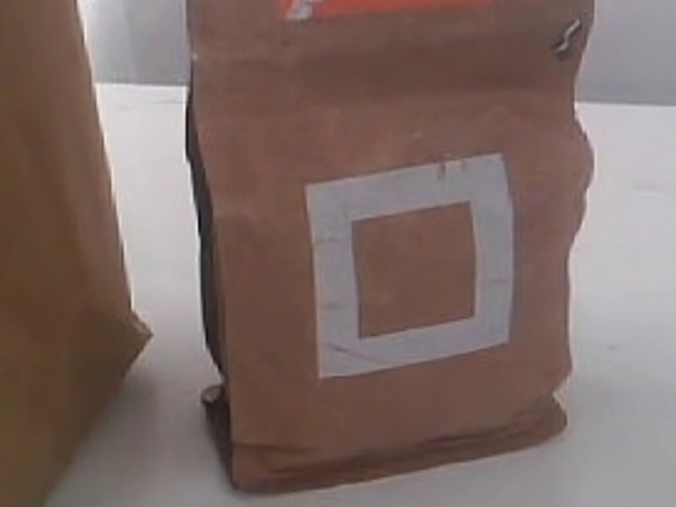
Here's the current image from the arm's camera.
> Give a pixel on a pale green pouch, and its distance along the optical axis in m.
Not in view.
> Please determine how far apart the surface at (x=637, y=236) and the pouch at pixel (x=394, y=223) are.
0.250 meters.
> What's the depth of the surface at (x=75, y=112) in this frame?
0.421 meters.
